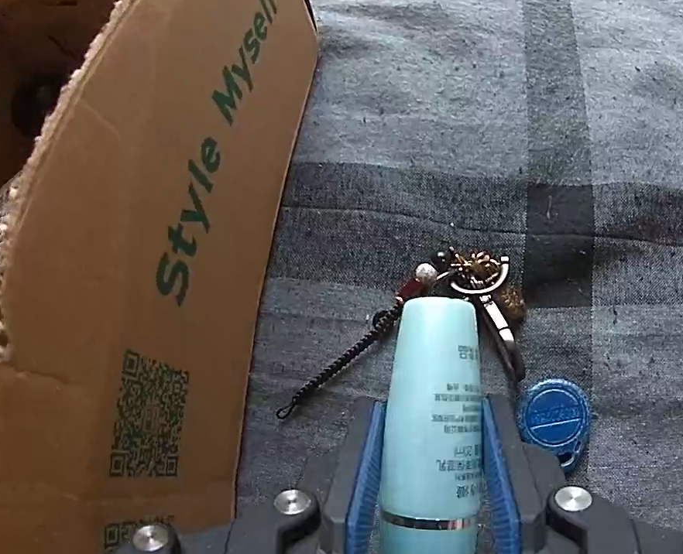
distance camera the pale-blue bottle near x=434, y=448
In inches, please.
4.1 in
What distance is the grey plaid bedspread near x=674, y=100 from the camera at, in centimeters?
17.6 cm
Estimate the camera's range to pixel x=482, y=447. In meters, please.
0.107 m
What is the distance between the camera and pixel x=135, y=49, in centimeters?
10.4 cm
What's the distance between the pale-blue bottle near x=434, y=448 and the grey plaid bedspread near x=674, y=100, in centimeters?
19.8 cm
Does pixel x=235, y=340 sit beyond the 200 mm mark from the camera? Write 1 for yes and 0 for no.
0
